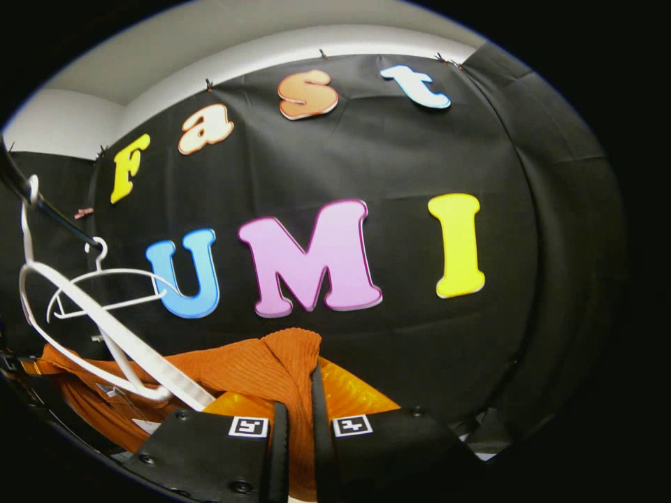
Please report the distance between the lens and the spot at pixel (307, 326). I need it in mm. 545 millimeters
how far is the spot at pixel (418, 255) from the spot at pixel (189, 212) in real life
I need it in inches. 26.0 inches
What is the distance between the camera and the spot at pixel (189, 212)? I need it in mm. 567 millimeters
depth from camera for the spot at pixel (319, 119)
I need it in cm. 54.9 centimeters
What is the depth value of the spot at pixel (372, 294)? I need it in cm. 52.7 centimeters
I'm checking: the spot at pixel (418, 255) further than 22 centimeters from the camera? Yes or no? yes
